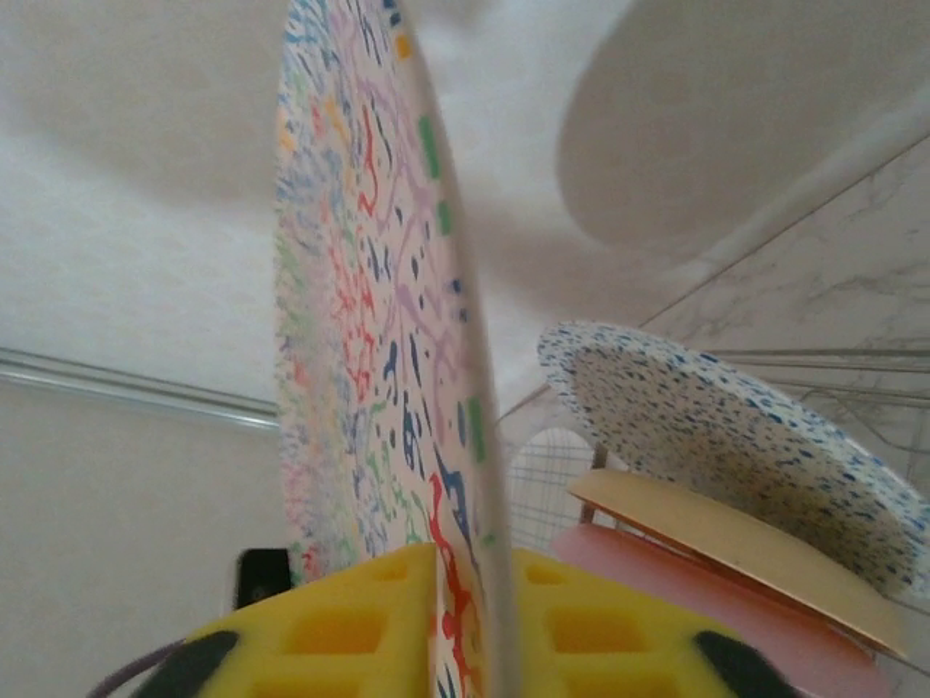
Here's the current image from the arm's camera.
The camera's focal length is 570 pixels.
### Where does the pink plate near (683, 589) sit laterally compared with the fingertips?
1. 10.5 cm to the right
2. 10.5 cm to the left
1

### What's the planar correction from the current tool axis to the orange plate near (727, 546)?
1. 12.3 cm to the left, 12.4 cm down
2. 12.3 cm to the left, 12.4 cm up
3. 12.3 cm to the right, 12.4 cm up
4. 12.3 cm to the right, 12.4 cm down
4

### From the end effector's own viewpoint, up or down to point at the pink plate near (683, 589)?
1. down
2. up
1

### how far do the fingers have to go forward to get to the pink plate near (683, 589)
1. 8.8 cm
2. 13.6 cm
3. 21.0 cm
2

